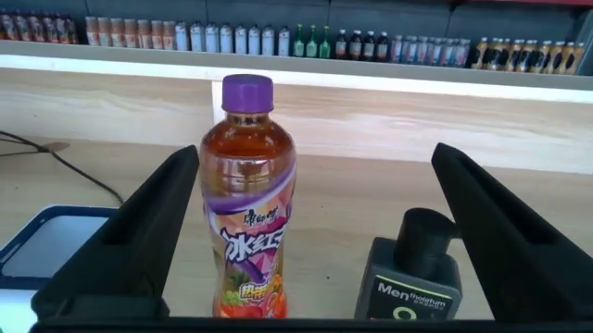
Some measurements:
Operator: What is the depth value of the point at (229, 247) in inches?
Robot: I'd estimate 7.6 inches.
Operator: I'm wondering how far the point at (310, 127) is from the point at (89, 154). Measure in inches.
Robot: Just about 14.7 inches.
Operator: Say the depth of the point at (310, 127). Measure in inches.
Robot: About 19.6 inches.
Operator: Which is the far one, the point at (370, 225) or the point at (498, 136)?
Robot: The more distant is the point at (498, 136).
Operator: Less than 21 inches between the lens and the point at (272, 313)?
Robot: Yes.
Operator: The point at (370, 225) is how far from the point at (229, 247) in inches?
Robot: Straight line: 9.6 inches.
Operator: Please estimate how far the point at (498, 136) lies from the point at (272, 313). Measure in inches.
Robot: Around 18.0 inches.
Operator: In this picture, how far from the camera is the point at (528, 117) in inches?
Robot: Roughly 18.3 inches.
